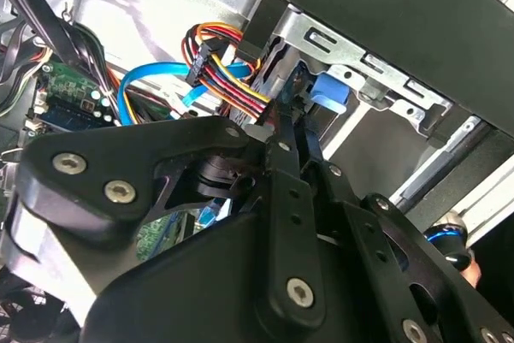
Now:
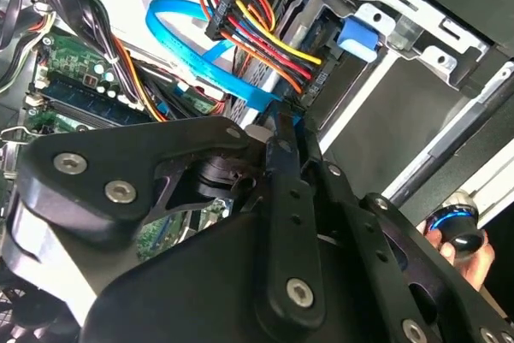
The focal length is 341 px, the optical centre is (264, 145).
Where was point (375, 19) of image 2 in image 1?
[346, 76]
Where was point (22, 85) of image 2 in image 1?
[22, 108]
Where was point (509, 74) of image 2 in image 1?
[472, 127]
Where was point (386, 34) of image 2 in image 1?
[357, 88]
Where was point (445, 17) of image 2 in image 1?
[408, 79]
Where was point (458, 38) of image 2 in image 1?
[423, 97]
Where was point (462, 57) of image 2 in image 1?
[428, 111]
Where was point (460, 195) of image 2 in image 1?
[450, 215]
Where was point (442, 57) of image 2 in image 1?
[411, 109]
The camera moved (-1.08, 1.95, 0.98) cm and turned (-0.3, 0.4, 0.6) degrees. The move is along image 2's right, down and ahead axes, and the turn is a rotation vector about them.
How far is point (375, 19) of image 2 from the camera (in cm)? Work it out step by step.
Match in image 1: (346, 76)
Lens distortion: small
Without the rotation = (346, 76) rotated by (0.3, -0.4, -0.6) degrees = (343, 73)
Parallax in y = 73 − 19 = 54 px
Pixels from centre = 73 − 145 = -72 px
Depth = (focal length × move down − pixels from centre × move ahead) / parallax = (341 × 1.95 − (-72) × 0.98) / 54 = (664.95 − (-70.56)) / 54 = 735.51 / 54 = 13.6 cm
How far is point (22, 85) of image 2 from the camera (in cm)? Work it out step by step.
Match in image 1: (22, 108)
Lens distortion: small
Without the rotation = (22, 108) rotated by (0.3, -0.4, -0.6) degrees = (18, 109)
Parallax in y = 109 − 85 = 24 px
Pixels from centre = 109 − 145 = -36 px
Depth = (focal length × move down − pixels from centre × move ahead) / parallax = (341 × 1.95 − (-36) × 0.98) / 24 = (664.95 − (-35.28)) / 24 = 700.23 / 24 = 29.2 cm
